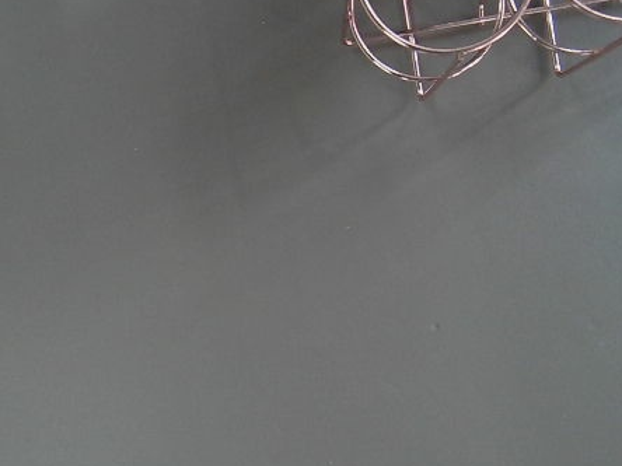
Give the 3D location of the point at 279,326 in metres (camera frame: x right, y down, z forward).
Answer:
(-0.021, 0.063, 0.434)

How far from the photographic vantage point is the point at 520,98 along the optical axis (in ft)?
1.414

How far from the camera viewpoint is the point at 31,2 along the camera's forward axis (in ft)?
1.420

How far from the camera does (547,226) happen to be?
16.99 inches

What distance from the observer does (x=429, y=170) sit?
1.417ft

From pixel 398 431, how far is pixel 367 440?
0.070ft

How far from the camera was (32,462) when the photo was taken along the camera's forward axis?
17.22 inches

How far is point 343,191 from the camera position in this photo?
1.419ft

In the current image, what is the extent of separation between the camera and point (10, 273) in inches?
17.14

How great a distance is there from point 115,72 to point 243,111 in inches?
3.50

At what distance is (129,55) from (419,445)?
32.4cm

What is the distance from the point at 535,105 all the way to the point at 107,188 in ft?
0.943

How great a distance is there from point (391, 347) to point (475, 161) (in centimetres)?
13.5

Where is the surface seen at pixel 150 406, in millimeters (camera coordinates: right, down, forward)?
(-109, 118, 436)

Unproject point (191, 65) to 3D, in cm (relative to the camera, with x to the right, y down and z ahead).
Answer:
(-7.9, -11.1, 43.2)

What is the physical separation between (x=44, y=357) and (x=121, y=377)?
0.054 meters

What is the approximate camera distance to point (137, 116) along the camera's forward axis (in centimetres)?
43.3

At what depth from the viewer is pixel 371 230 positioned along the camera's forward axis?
0.433 meters
